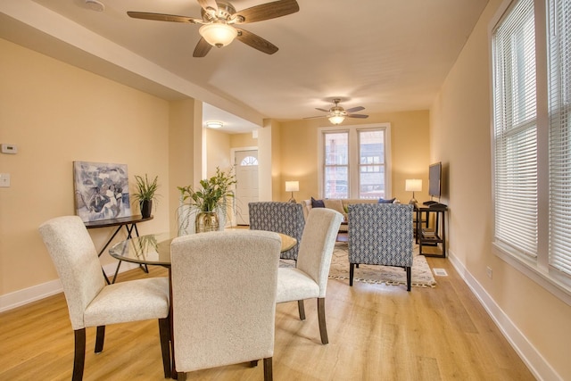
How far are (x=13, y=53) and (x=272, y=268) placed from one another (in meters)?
3.31

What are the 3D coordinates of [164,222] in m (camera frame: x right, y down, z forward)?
(-1.86, 0.49, 4.64)

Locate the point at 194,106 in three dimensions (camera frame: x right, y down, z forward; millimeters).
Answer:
(-1394, -1291, 4641)

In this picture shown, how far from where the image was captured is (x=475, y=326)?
2369mm

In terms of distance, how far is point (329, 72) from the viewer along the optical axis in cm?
421

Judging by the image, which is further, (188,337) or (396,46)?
(396,46)

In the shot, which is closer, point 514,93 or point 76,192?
point 514,93

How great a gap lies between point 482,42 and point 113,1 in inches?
131

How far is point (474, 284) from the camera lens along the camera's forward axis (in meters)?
3.07

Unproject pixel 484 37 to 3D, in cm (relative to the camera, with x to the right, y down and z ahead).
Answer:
(183, -141, 277)

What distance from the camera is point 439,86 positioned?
4875 millimetres

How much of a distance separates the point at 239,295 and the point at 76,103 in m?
3.26

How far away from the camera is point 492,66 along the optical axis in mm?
2500

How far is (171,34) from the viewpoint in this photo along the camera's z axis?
310cm

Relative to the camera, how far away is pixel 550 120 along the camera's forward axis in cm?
166

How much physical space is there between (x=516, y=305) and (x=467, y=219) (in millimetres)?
1419

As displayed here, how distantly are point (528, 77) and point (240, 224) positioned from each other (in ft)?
23.1

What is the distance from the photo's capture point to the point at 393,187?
22.2ft

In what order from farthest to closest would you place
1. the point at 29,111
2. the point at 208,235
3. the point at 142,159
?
the point at 142,159, the point at 29,111, the point at 208,235

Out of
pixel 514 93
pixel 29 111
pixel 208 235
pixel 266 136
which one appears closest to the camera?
pixel 208 235

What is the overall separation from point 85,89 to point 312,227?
3138 mm

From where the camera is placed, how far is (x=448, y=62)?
3910 mm

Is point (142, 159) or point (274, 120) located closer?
point (142, 159)
